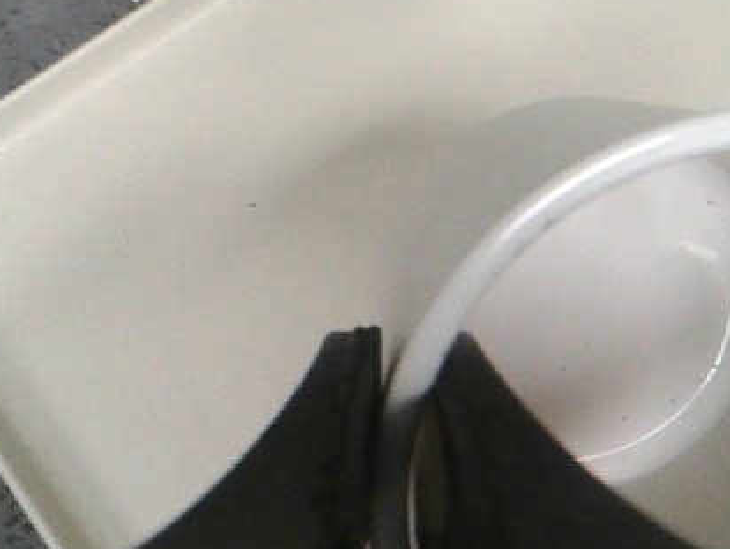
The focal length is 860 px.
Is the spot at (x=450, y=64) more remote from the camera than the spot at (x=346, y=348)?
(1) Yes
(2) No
1
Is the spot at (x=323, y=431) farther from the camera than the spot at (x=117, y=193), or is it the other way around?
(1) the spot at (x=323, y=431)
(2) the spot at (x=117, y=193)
2
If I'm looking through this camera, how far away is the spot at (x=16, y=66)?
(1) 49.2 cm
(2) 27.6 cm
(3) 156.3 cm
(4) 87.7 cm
2
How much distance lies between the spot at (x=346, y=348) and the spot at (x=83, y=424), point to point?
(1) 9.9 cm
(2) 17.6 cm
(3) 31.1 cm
2
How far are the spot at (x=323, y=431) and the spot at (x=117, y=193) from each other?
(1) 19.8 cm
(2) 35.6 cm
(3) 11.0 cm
1
